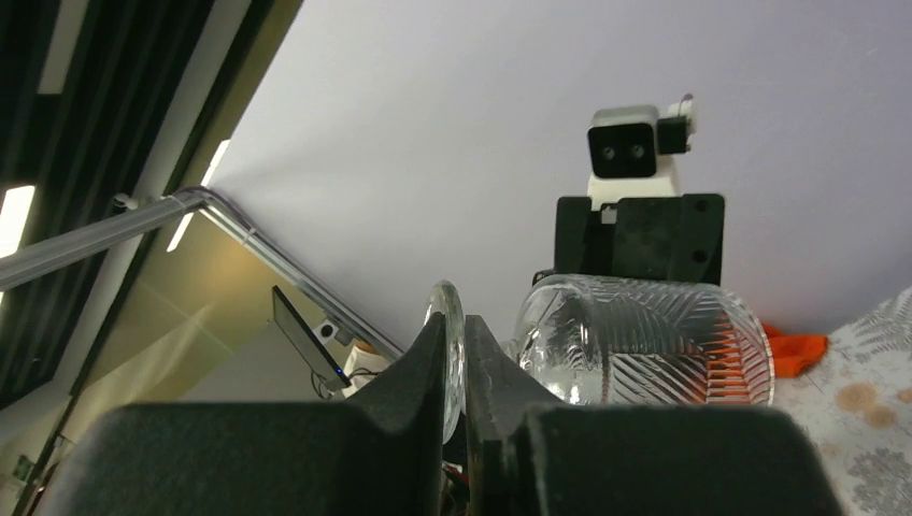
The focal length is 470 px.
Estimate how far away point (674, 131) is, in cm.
28.5
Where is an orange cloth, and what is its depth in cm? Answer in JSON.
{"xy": [799, 349], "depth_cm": 68.2}
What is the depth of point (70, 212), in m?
2.366
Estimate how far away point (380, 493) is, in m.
0.037
